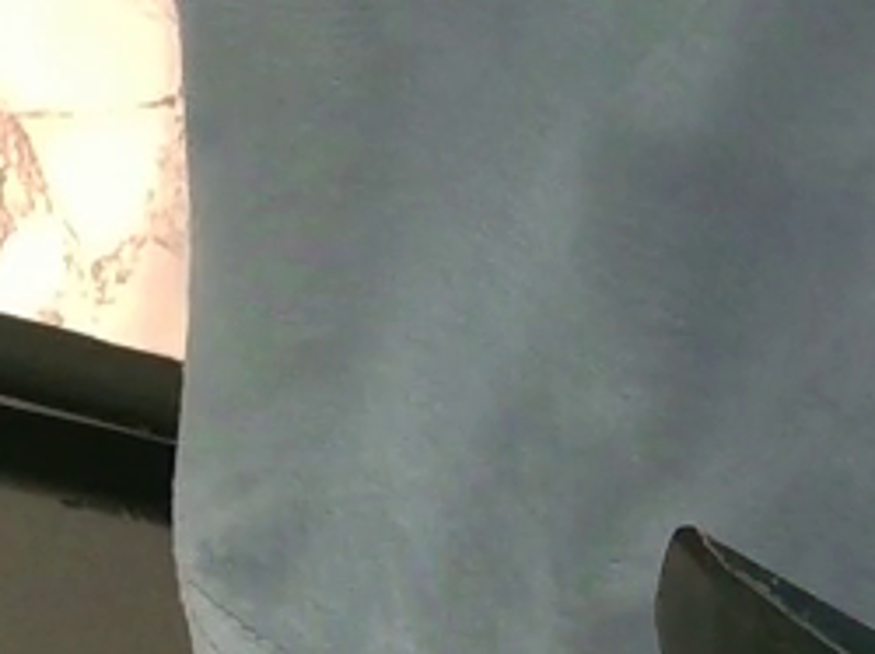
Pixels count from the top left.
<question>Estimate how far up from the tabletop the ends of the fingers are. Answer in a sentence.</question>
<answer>I'd estimate 1.7 inches.</answer>
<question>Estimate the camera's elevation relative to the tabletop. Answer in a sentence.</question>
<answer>The camera is at 6.3 inches.</answer>
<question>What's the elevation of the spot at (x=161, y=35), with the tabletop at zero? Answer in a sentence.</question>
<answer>Its height is 0.0 inches.</answer>
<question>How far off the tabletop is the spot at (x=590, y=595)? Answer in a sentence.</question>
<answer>Its height is 0.6 inches.</answer>
